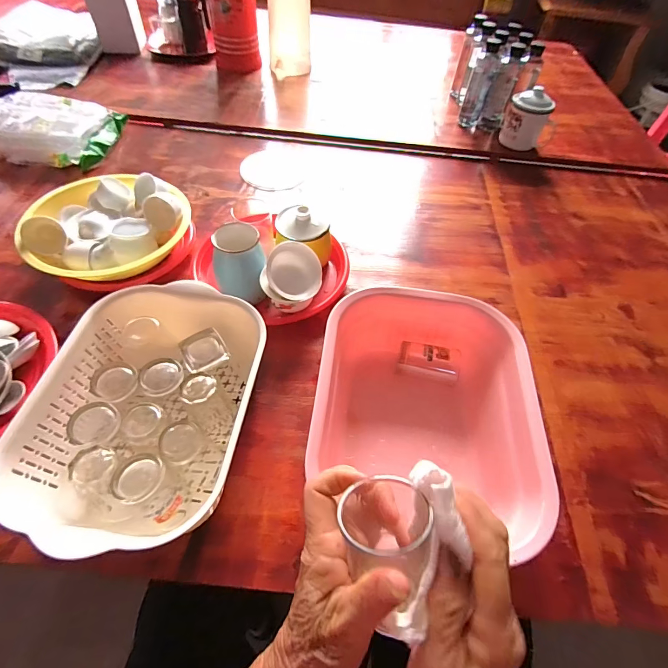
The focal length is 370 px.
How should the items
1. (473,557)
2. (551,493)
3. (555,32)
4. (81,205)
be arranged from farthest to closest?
1. (555,32)
2. (81,205)
3. (551,493)
4. (473,557)

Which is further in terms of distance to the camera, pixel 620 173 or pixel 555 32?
pixel 555 32

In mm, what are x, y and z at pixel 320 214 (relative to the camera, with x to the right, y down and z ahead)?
(-27, -243, 760)

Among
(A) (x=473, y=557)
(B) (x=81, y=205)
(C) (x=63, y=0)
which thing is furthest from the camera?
(C) (x=63, y=0)

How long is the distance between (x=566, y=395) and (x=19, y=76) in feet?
4.894

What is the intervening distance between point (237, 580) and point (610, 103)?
1470mm

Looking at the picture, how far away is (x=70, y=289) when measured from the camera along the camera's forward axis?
1.902ft

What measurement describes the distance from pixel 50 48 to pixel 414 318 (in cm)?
128.3

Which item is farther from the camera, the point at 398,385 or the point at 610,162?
the point at 610,162

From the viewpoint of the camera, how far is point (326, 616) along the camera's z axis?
0.205 m

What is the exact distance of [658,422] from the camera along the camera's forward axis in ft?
1.649

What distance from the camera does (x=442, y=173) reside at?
849 millimetres

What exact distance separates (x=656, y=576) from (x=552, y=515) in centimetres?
20.2

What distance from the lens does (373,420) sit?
19.82 inches

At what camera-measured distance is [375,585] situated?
185mm

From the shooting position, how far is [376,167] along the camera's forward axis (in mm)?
874

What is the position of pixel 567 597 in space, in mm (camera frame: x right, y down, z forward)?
(244, 275, 386)

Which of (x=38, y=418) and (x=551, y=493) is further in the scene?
(x=38, y=418)

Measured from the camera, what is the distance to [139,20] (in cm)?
112.3

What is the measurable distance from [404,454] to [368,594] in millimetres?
293

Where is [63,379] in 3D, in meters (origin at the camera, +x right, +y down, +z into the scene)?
(-0.304, 0.051, 0.418)

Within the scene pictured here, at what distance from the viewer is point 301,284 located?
21.50 inches

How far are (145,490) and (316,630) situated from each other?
0.734 ft
